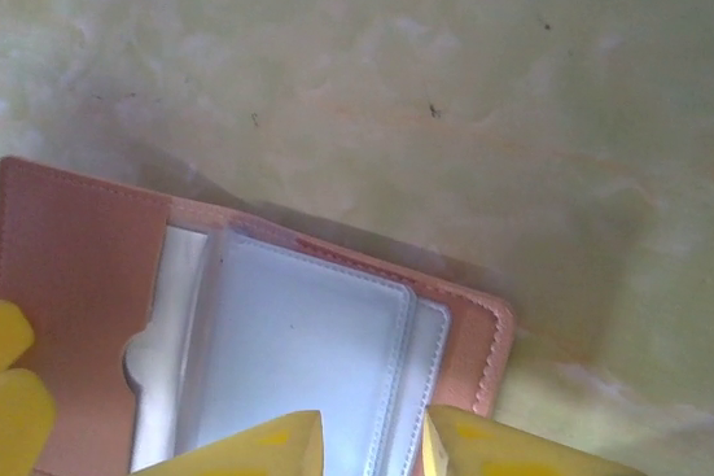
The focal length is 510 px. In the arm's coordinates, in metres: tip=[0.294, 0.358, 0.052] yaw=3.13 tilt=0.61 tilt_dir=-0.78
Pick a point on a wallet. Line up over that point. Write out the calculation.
Wallet: at (294, 313)
Spot straight below the gripper: (432, 378)
Error right in the picture ≈ -0.036 m
Error up in the picture ≈ 0.016 m
Picture right, in the arm's axes = (cos(yaw), sin(yaw)) = (cos(3.13), sin(3.13)) = (-1.000, 0.012)
Picture up, in the arm's axes = (-sin(yaw), cos(yaw)) = (-0.012, -1.000)
Move = error right × picture right + error up × picture up = -0.036 × (-1.000, 0.012) + 0.016 × (-0.012, -1.000) = (0.036, -0.016) m
New position = tip + move = (0.294, 0.358) + (0.036, -0.016) = (0.330, 0.342) m
Distance to move = √(0.036² + (-0.016)²) = 0.039 m
Lined up before the move (within 0.02 m)? 0.039 ≥ 0.02, so no
